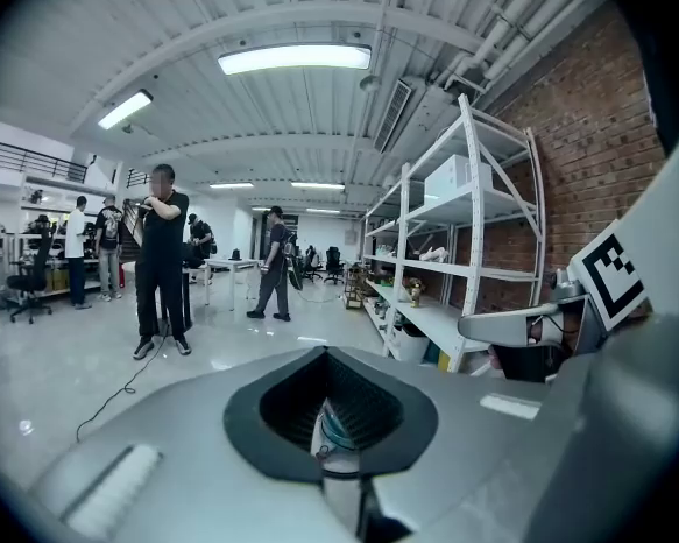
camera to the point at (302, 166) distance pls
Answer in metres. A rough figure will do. The point at (302, 166) sits about 3.5 m away.
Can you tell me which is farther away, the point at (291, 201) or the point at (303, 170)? The point at (291, 201), by depth.
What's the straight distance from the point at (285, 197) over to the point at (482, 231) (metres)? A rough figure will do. About 5.3 m apart.
